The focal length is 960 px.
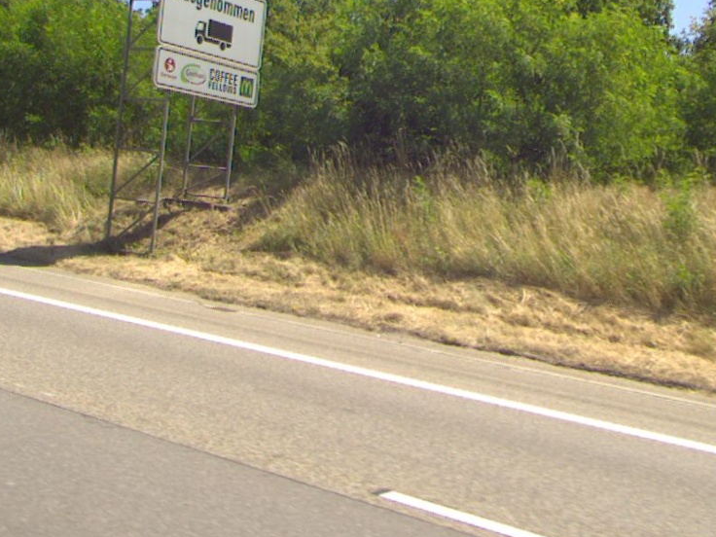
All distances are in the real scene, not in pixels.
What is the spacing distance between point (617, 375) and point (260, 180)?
37.6 ft

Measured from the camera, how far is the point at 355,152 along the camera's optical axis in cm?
2106

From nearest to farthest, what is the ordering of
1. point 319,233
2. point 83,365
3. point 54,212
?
point 83,365 < point 319,233 < point 54,212

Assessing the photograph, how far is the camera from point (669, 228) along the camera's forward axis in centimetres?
1540

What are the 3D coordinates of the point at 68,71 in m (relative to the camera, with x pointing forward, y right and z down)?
(26.14, -7.80, -5.13)

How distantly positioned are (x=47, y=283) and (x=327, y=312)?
4.84m

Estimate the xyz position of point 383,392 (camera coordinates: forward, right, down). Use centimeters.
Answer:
(930, 25, 115)

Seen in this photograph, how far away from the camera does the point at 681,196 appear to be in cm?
1497

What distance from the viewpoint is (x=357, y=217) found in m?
18.5

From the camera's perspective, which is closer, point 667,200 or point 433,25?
point 667,200

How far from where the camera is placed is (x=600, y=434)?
8.47 meters

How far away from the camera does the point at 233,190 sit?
876 inches

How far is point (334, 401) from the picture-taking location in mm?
8378

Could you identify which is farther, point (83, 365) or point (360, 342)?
point (360, 342)

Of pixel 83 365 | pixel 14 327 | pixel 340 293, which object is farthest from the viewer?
pixel 340 293

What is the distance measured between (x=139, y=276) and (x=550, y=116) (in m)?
8.25

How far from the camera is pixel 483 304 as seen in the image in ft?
50.0

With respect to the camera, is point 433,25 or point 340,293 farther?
point 433,25

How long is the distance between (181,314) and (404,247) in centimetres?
459

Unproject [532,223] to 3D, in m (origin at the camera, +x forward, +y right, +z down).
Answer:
(16.77, 3.09, -0.76)

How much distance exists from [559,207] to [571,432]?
8.78 metres

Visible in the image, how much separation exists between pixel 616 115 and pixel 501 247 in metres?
4.46

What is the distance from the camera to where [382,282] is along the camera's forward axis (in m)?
16.7
